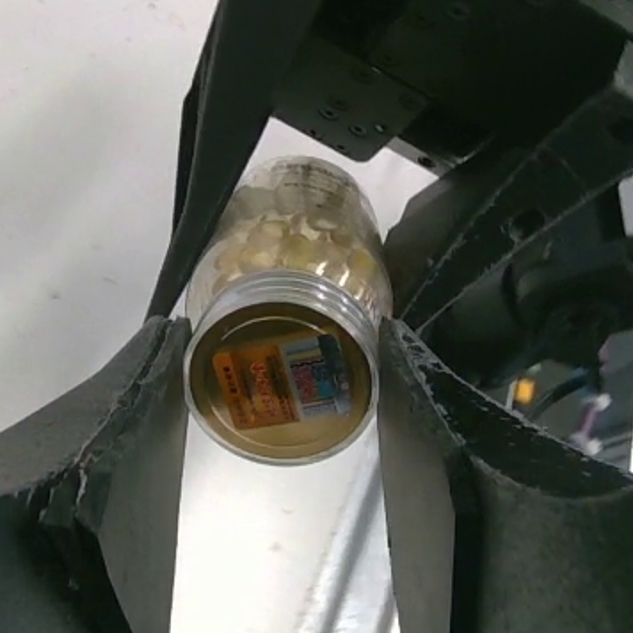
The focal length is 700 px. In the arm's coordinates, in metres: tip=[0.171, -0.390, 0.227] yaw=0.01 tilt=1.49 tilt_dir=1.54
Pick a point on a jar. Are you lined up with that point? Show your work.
Jar: pixel (290, 287)
Where the gripper would land if lowered vertically: (285, 333)
Offset right in the picture ≈ -0.007 m
Offset up in the picture ≈ 0.001 m
Picture right, in the arm's axes = (cos(yaw), sin(yaw)) = (cos(0.01), sin(0.01)) = (1.000, 0.010)
Picture up, in the arm's axes = (-sin(yaw), cos(yaw)) = (-0.010, 1.000)
Move = offset right * picture right + offset up * picture up = -0.007 * (1.000, 0.010) + 0.001 * (-0.010, 1.000) = (-0.007, 0.001) m
Target = tip + move = (0.171, -0.390) + (-0.007, 0.001) = (0.164, -0.389) m
Length of the move = sqrt((-0.007)^2 + 0.001^2) = 0.007 m
Lined up (within 0.02 m)? 0.007 < 0.02, so yes
